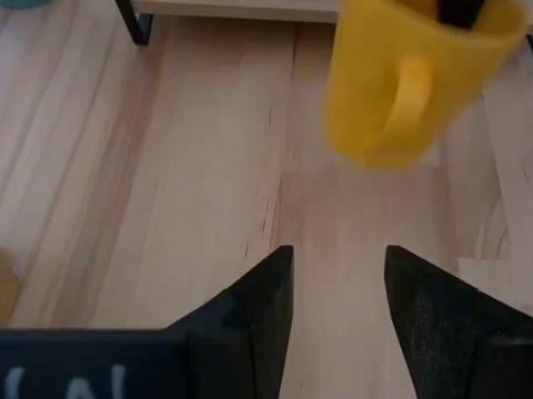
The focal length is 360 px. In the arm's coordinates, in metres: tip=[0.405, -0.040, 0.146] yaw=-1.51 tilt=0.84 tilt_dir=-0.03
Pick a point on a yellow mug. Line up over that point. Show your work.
Yellow mug: pixel (414, 64)
Spot straight below the gripper: (306, 336)
Offset right in the image ~ 0.035 m
Offset up in the image ~ 0.090 m
Image right, in the arm's axes = (cos(yaw), sin(yaw)) = (cos(-1.51), sin(-1.51)) = (0.061, -0.998)
Image up, in the arm's axes = (-sin(yaw), cos(yaw)) = (0.998, 0.061)
Move = offset right * image right + offset up * image up = 0.035 * (0.061, -0.998) + 0.090 * (0.998, 0.061) = (0.092, -0.029) m
Goal = tip + move = (0.405, -0.040) + (0.092, -0.029) = (0.497, -0.069) m
Distance to move = sqrt(0.092**2 + (-0.029)**2) = 0.096 m
Lined up before moving (within 0.02 m)? 0.096 >= 0.02, so no
